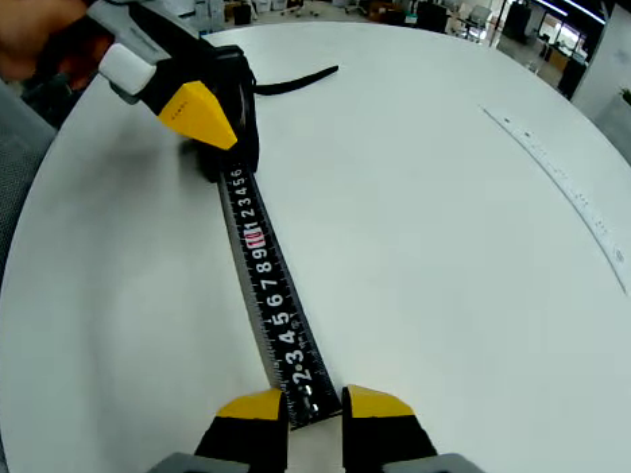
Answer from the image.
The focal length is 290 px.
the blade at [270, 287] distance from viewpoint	0.136m
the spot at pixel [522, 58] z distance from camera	3.292m
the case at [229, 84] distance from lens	0.158m
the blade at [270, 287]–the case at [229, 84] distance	0.129m
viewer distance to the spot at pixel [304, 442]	0.106m
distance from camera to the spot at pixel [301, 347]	0.116m
